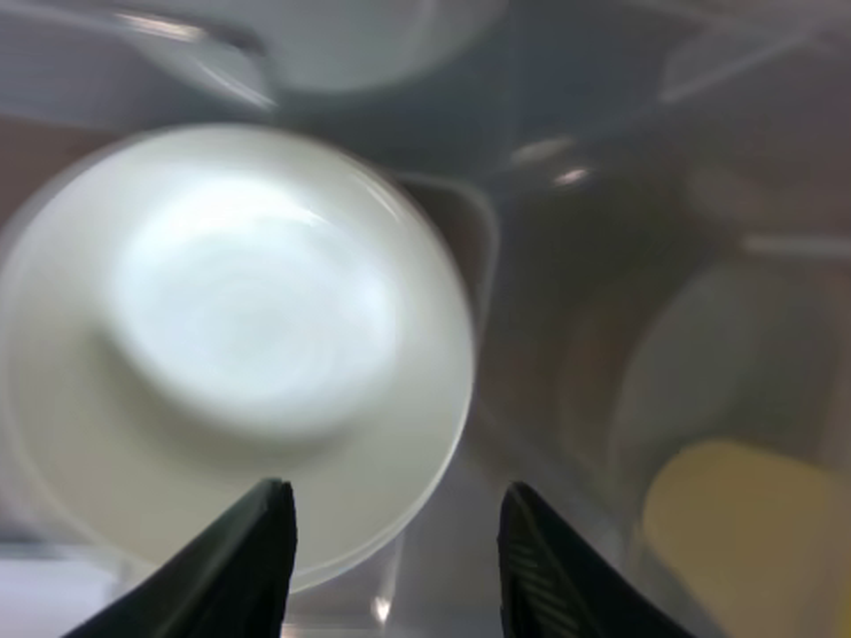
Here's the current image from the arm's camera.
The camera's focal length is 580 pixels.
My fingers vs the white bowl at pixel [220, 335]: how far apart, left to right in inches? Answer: 2.2 inches to the left
